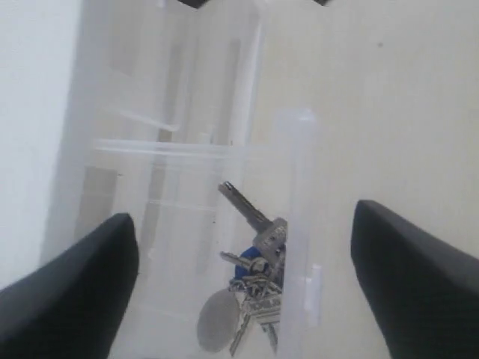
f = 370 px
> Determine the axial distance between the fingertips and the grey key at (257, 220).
97 mm.
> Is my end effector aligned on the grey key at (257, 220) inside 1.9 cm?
no
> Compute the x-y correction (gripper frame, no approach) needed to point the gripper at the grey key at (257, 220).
10 mm right / 40 mm down.
